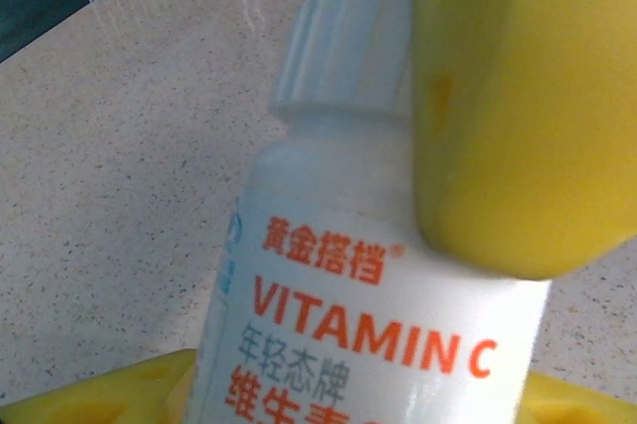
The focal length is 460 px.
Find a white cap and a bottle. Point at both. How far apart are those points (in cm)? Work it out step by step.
White cap: pixel (348, 49), depth ≈ 4.8 cm
Bottle: pixel (363, 359), depth ≈ 4.5 cm
Offset in the image plane ≈ 3.2 cm
Depth offset = 4.8 - 4.5 = 0.3 cm
Straight-line distance = √(offset in the image plane² + depth offset²) = √(3.2² + 0.3²) = 3.2 cm
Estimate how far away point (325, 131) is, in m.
0.050
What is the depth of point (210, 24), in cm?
51.6
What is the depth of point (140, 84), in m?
0.458
